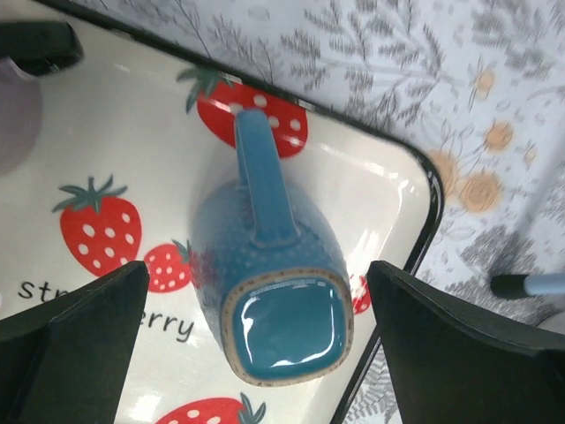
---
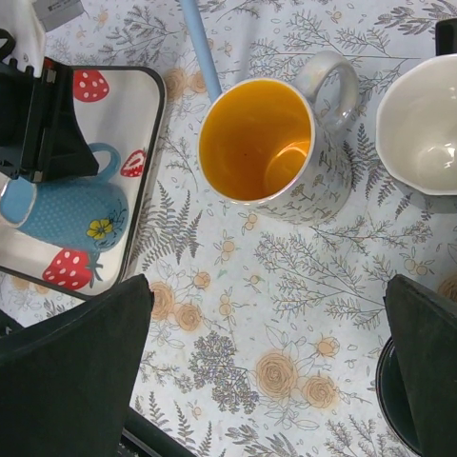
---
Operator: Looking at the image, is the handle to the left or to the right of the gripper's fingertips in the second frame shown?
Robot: right
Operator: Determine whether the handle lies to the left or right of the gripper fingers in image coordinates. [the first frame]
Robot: left
